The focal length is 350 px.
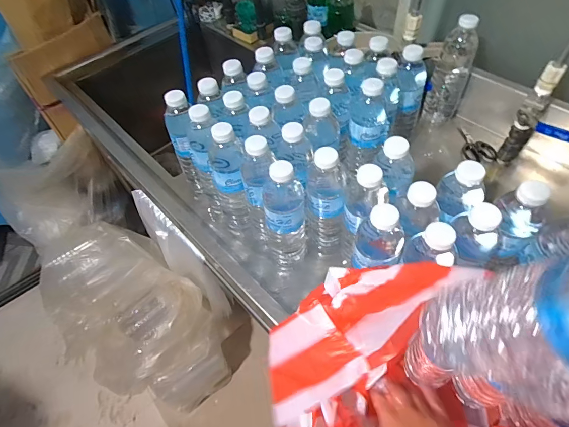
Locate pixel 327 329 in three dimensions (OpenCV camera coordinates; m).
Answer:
(0.035, 0.094, 0.287)

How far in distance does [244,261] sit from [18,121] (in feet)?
3.40

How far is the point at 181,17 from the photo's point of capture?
1.11 meters

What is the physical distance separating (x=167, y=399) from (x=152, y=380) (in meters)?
0.12

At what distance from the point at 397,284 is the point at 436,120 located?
57.5cm

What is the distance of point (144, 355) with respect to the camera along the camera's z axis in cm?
102.0

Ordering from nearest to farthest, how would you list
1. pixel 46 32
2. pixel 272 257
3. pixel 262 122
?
pixel 262 122
pixel 272 257
pixel 46 32

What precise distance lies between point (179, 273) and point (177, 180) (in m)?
0.55

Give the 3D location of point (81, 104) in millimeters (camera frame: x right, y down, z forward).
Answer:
(-528, -283, 916)

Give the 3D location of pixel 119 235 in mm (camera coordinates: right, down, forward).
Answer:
(-561, 75, 1199)

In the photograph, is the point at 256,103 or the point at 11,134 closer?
the point at 256,103

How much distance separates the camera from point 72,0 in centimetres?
101.5

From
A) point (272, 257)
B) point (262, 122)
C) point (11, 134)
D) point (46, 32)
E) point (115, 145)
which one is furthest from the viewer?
point (11, 134)

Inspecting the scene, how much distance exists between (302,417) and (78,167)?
46.12 inches

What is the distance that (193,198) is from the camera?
0.72 metres

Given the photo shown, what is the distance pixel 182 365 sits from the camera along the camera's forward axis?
106.3cm

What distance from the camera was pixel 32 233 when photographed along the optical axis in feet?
4.09

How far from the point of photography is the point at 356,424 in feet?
1.37

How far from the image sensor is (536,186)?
39.7 centimetres

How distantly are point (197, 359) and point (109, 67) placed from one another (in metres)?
0.91

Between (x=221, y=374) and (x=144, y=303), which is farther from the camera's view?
(x=144, y=303)

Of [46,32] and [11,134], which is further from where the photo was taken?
[11,134]

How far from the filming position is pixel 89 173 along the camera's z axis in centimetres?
124.2
